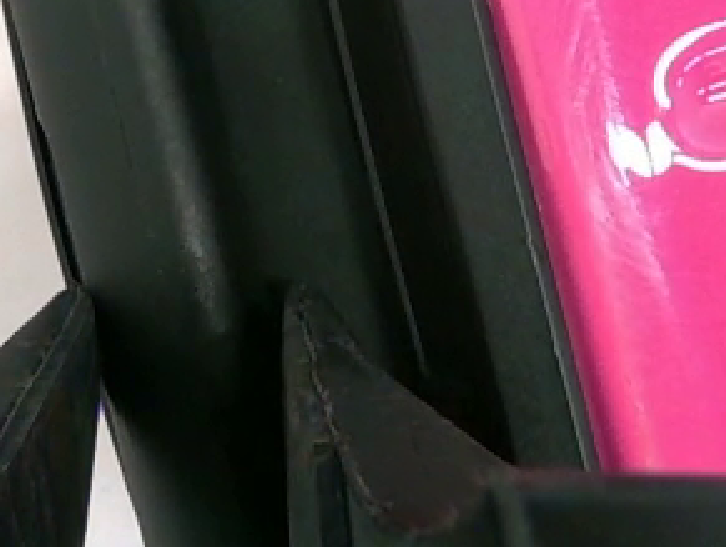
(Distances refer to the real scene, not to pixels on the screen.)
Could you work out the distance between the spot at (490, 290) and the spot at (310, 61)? 0.042 m.
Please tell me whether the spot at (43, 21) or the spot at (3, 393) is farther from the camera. The spot at (43, 21).
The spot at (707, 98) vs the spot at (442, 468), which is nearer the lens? The spot at (442, 468).
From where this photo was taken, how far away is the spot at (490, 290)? 0.124 m.
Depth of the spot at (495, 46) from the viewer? 0.123 m.
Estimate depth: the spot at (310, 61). 0.138 m.
